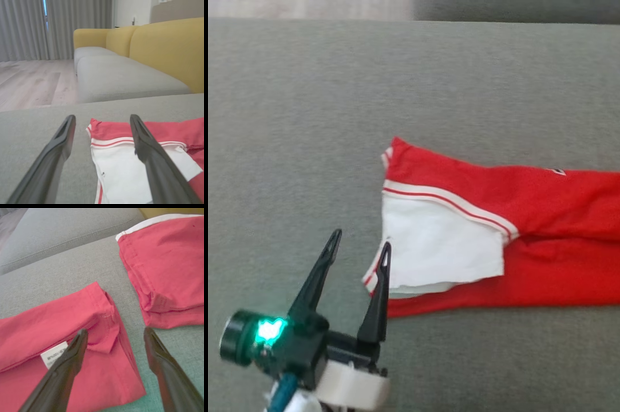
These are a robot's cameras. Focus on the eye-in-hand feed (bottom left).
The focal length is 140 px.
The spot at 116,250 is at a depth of 26.6 cm.
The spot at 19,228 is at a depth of 61.2 cm.
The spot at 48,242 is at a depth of 47.4 cm.
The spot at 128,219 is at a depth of 44.9 cm.
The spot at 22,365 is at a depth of 15.1 cm.
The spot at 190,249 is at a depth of 15.3 cm.
